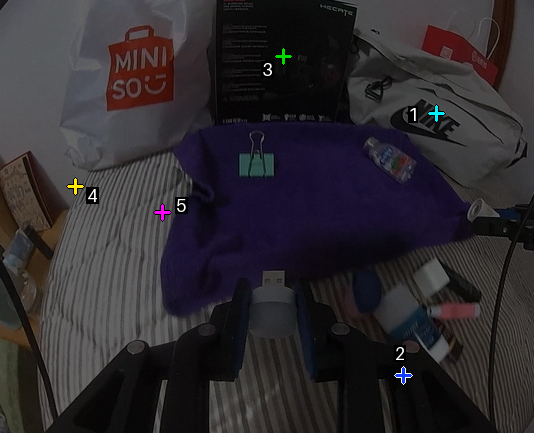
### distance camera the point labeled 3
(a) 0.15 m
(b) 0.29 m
b

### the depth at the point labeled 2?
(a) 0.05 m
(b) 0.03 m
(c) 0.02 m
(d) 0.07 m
a

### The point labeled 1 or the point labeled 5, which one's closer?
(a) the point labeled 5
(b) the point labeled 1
a

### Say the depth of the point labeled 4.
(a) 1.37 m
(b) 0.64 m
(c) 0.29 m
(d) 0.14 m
c

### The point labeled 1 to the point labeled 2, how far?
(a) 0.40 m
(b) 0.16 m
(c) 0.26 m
a

